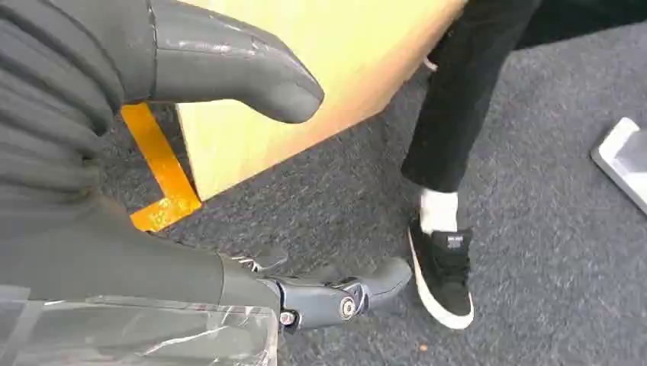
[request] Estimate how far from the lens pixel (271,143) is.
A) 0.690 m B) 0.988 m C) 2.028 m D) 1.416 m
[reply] A
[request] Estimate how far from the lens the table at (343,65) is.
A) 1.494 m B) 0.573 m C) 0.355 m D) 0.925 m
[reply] B
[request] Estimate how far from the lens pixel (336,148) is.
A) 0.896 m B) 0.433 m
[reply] A
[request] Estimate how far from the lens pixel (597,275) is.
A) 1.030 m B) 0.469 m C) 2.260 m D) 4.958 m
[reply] A
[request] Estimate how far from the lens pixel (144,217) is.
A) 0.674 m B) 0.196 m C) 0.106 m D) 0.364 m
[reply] A
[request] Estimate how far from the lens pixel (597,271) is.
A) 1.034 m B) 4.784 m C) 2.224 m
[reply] A
